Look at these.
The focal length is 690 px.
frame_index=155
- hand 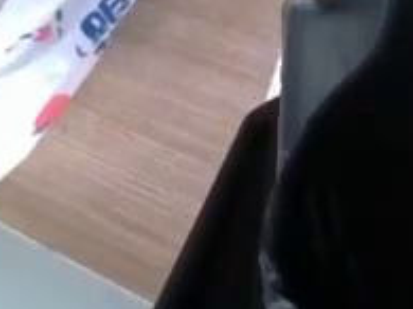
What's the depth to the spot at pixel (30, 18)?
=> 36.9 cm
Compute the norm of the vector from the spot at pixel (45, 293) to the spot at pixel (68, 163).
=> 98.8 cm
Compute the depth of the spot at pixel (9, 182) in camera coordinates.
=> 46.3 cm
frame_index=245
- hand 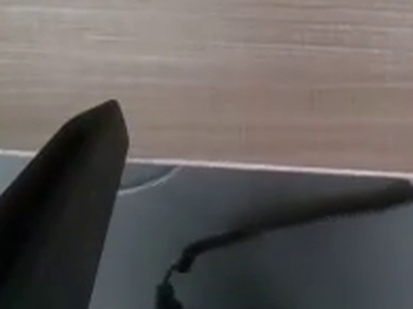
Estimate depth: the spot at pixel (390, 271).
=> 100.8 cm
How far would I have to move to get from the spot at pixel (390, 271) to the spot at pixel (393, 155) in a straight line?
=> 70.0 cm
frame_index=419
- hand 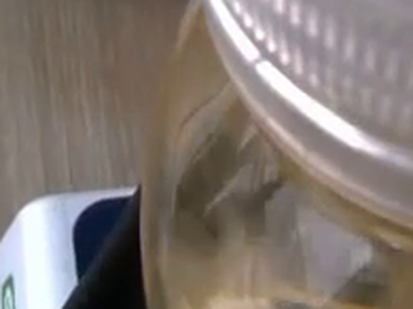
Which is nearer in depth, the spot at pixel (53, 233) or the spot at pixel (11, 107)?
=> the spot at pixel (53, 233)
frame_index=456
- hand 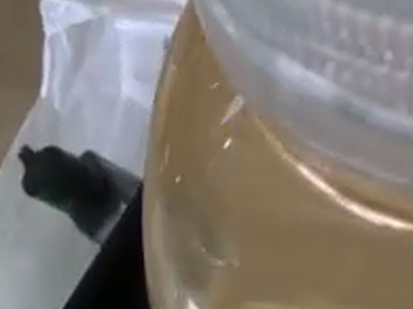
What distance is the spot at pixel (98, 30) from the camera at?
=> 51.2 cm
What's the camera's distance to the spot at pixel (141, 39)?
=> 51.2 cm
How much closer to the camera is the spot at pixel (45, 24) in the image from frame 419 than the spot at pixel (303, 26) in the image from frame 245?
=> 8.7 cm
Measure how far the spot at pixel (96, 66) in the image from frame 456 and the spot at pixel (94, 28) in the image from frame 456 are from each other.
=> 3.4 cm
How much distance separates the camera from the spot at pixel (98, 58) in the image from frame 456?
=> 53.0 cm
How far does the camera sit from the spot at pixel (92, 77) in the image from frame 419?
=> 28.8 cm
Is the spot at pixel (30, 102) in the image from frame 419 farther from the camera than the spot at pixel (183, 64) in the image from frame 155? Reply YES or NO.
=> NO
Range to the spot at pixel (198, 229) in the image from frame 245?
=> 110.2 cm
